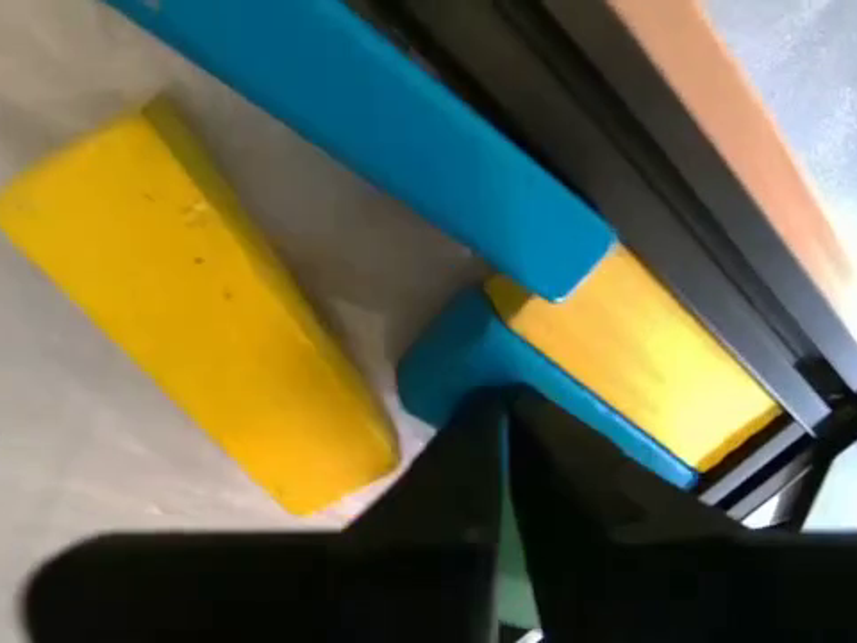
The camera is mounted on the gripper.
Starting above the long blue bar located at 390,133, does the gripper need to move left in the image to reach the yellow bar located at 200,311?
yes
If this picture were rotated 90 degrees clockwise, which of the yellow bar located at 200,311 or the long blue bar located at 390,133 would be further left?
the yellow bar
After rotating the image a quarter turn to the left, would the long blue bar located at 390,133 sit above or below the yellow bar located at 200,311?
above
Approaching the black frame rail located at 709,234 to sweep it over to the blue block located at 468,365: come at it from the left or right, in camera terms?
right
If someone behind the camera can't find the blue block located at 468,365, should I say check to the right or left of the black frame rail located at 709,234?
left
